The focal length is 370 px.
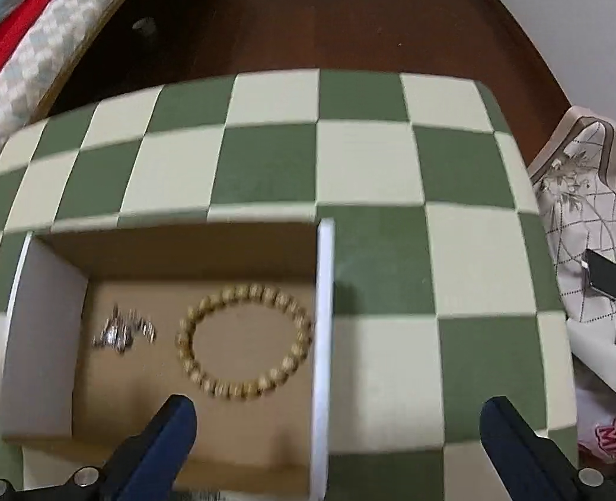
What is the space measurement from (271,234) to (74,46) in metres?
0.617

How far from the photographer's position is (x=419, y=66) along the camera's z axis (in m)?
0.960

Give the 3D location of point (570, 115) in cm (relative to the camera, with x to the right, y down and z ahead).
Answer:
(42.7, -24.5, 46.9)

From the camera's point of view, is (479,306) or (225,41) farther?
(225,41)

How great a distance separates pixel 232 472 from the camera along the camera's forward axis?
15.5cm

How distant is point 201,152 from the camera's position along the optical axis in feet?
0.894

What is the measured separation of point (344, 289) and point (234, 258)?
69 millimetres

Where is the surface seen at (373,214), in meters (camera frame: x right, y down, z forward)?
(0.043, -0.024, 0.242)

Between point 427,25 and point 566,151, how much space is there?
86.2 cm

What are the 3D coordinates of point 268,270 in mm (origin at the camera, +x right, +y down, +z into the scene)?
(-23, 11, 210)

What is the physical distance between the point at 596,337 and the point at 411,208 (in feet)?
1.384

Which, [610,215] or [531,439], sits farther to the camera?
[610,215]

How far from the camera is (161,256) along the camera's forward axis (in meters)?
0.198

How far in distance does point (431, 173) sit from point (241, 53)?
3.212 feet

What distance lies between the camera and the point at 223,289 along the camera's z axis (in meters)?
0.222

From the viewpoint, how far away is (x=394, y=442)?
181mm

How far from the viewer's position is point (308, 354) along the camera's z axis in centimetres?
20.5

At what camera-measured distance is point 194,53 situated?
3.366 ft

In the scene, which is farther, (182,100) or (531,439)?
(182,100)

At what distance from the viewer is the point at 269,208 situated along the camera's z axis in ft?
0.812

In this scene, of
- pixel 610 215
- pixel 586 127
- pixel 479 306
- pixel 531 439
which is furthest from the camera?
pixel 610 215

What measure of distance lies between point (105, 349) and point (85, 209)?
0.120 metres

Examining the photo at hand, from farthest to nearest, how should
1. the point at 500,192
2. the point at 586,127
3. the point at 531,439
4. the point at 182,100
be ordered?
the point at 586,127 > the point at 182,100 > the point at 500,192 > the point at 531,439
